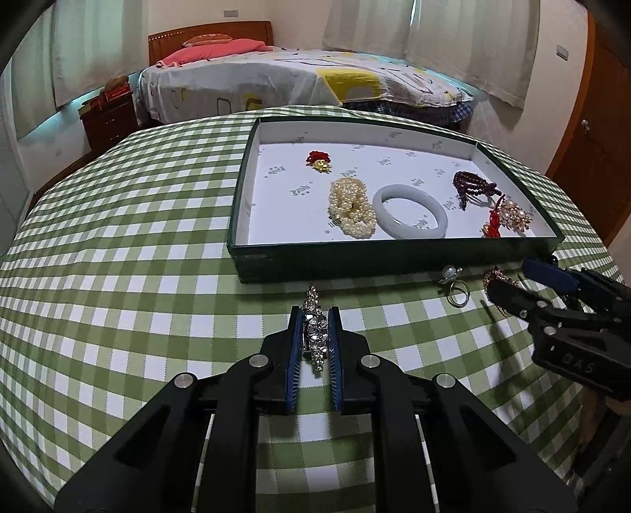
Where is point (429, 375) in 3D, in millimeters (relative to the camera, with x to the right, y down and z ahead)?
(65, 68, 114)

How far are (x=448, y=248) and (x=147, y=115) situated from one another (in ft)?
7.823

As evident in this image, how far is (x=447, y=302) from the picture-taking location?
0.480 ft

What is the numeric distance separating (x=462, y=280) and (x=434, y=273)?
0.025m

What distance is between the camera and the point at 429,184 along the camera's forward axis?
0.791 ft

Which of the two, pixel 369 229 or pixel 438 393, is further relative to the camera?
pixel 369 229

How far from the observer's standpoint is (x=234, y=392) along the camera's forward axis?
62 millimetres

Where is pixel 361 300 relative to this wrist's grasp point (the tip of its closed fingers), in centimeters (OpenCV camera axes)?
(2.8, -0.7, 1.5)

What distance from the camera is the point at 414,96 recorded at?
0.681 metres

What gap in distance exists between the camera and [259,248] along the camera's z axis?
0.120 m

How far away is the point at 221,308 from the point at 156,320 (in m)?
0.045

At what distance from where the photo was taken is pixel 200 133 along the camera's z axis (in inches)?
11.58

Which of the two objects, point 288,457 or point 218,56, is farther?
point 218,56

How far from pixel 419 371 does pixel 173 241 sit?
0.624ft

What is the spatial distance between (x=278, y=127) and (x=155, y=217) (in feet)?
0.574

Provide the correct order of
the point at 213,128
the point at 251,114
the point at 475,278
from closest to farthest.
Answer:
the point at 475,278 < the point at 213,128 < the point at 251,114

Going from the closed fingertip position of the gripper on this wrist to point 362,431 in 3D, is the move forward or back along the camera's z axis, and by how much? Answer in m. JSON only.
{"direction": "back", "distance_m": 0.036}

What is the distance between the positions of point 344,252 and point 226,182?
0.494 feet

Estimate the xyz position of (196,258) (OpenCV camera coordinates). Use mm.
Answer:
(-83, 3, 156)

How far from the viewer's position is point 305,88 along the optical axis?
44.0 centimetres

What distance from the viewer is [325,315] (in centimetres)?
13.6

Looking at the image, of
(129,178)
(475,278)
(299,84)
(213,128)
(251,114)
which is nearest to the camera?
(475,278)

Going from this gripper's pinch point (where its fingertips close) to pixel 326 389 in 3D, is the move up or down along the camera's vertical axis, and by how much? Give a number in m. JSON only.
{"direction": "down", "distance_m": 0.033}

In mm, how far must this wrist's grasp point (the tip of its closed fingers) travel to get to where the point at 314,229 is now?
72

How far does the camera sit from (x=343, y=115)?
1.321 ft

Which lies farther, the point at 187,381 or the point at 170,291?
the point at 170,291

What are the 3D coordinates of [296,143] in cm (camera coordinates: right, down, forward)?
(-2.3, -13.5, 27.6)
